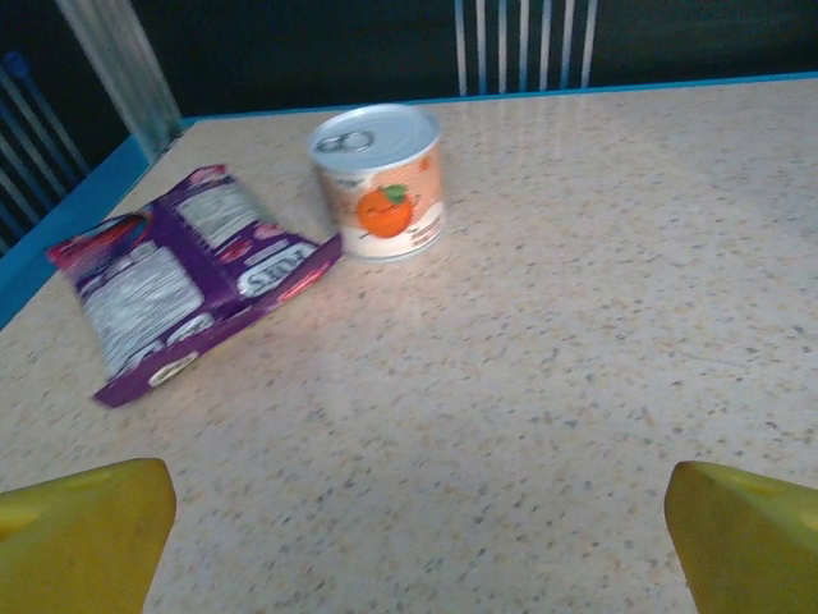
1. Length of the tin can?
9.4 cm
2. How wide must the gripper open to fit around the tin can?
6.5 cm
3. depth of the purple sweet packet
26.6 cm
